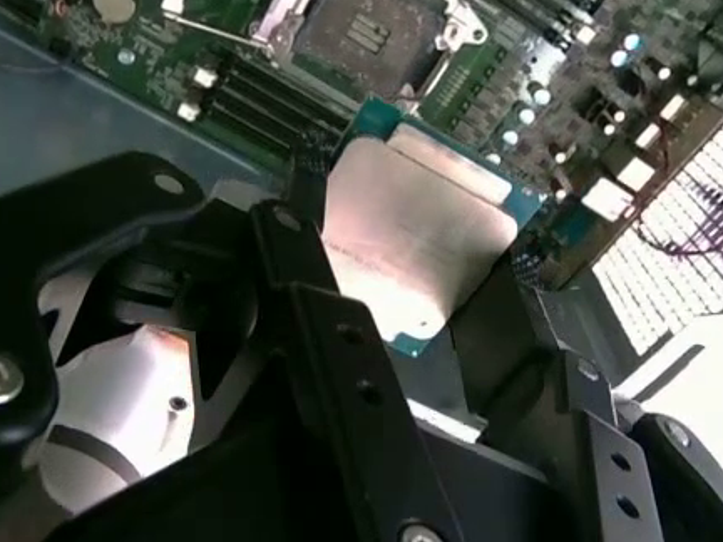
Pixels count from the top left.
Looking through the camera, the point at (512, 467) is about 9.0 cm away.
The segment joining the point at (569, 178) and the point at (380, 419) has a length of 32.3 cm.
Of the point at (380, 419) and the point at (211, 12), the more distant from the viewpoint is the point at (211, 12).
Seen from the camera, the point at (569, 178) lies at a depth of 37.0 cm.
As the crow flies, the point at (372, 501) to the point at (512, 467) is 3.3 cm.
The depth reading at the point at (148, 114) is 34.7 cm.
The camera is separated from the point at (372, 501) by 6.4 cm.
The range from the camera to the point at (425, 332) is 15.7 cm.
